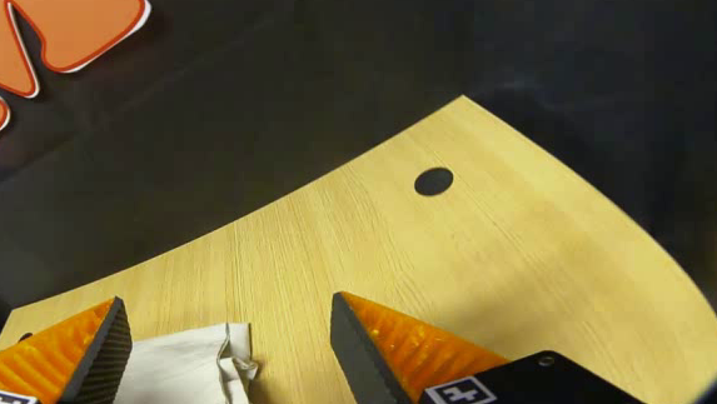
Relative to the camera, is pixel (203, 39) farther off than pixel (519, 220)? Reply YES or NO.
NO

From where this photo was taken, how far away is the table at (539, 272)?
405 mm

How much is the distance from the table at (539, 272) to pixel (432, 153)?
295 mm

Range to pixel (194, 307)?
562 mm

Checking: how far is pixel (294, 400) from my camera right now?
390 mm

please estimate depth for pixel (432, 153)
627 mm

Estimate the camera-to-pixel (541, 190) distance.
482 mm

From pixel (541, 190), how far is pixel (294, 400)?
393 mm

